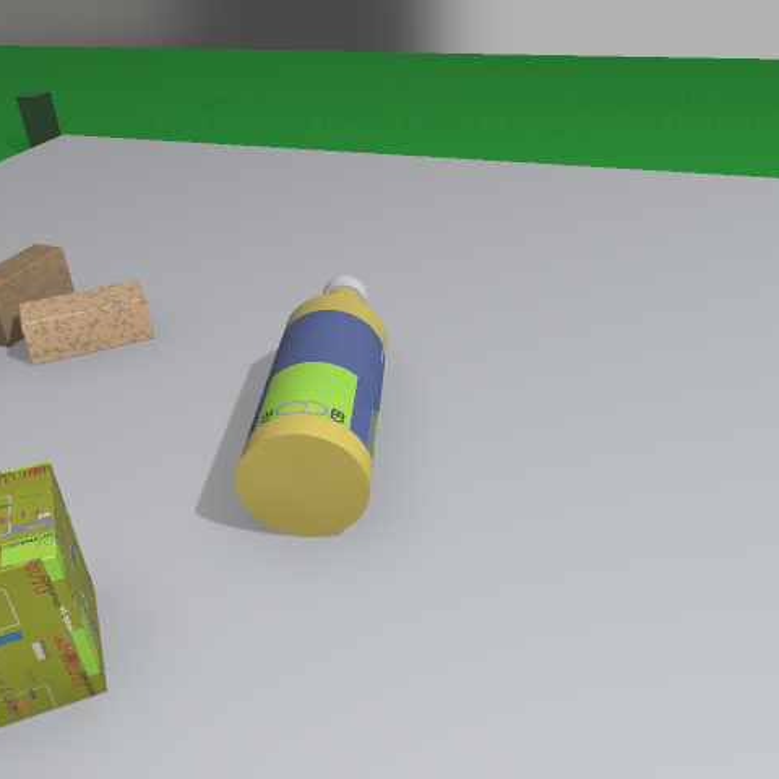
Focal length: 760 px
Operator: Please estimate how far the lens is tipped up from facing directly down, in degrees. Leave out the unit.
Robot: 56
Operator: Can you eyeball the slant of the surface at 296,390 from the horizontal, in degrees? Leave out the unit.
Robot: 11
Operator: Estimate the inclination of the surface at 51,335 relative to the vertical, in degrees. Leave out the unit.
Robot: 0
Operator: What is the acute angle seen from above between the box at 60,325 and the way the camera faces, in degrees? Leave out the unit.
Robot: 66
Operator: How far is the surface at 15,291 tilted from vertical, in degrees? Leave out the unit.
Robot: 0
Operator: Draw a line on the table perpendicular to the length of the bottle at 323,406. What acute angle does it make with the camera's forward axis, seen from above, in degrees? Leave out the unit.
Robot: 87
